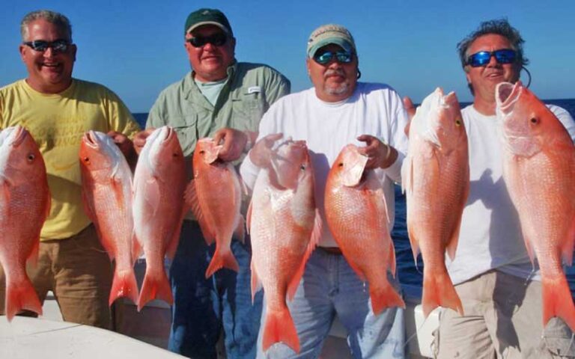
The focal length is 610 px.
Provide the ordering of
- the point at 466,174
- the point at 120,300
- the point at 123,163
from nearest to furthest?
the point at 466,174, the point at 123,163, the point at 120,300

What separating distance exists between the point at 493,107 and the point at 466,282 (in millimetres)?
1084

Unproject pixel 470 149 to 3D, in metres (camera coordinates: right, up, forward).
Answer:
(1.11, 0.18, 3.69)

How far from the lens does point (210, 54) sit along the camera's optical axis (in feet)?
14.7

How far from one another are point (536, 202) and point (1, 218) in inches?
127

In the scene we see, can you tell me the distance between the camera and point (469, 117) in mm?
3756

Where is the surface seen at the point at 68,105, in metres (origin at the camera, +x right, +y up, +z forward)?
(-1.58, 0.54, 4.38)

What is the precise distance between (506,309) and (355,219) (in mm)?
1096

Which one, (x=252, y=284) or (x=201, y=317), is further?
(x=201, y=317)

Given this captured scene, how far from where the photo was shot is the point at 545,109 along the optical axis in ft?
10.6

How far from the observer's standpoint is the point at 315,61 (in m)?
3.80

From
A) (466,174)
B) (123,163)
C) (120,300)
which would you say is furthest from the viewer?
(120,300)

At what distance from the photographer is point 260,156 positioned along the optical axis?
3646mm

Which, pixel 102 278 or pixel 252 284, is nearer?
pixel 252 284

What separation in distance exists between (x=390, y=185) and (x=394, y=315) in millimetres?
813

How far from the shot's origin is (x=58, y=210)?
435 centimetres

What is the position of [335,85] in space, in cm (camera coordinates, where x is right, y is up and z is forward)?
(30, 59, 379)

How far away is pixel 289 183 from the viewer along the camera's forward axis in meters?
3.59

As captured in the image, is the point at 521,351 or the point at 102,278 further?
the point at 102,278

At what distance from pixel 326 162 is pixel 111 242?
4.97 ft

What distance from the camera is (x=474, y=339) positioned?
3.75 metres

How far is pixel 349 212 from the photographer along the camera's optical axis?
11.5ft

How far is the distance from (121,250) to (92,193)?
0.42 meters
